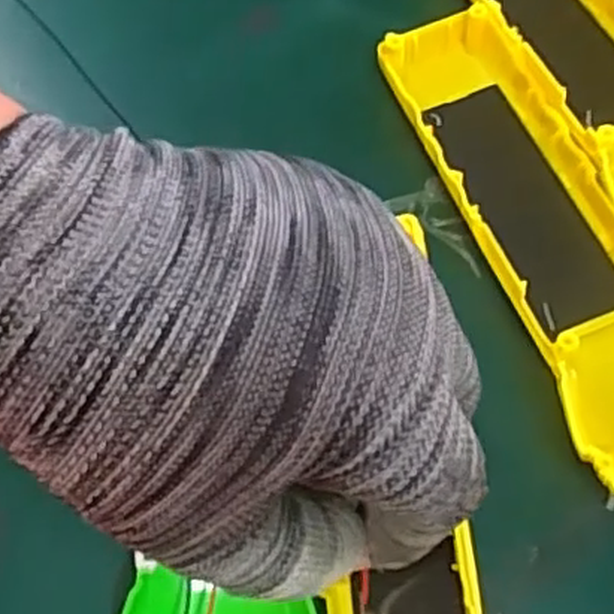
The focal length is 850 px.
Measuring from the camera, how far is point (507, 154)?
30.3 centimetres

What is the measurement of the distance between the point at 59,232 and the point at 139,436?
0.134 feet

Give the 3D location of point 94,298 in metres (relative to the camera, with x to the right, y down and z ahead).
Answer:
(-0.038, -0.002, 0.155)

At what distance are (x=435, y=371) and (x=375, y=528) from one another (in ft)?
0.215

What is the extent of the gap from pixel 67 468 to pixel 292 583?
6.4 centimetres

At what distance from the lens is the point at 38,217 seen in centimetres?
16.1

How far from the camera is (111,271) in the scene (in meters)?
0.157

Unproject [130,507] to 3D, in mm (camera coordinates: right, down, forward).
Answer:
(-33, 38, 165)

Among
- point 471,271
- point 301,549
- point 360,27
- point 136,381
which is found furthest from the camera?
point 360,27

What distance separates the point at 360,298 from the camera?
0.527 feet

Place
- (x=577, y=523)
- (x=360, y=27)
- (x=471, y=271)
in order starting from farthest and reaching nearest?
(x=360, y=27) → (x=471, y=271) → (x=577, y=523)

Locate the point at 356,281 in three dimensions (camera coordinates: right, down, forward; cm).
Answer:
(0.9, -0.5, 16.1)

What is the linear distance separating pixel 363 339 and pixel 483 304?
0.426 feet

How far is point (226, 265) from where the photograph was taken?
0.159 metres

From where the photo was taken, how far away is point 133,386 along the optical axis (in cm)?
15.4

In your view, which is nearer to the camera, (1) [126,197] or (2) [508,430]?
(1) [126,197]

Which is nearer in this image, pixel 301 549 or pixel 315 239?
pixel 315 239

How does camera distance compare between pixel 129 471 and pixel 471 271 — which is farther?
pixel 471 271

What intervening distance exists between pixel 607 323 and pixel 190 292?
0.497 ft

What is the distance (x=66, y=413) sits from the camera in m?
0.156

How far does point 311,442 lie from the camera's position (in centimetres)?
15.9

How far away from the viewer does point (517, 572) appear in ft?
0.808

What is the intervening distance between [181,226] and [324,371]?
1.55 inches
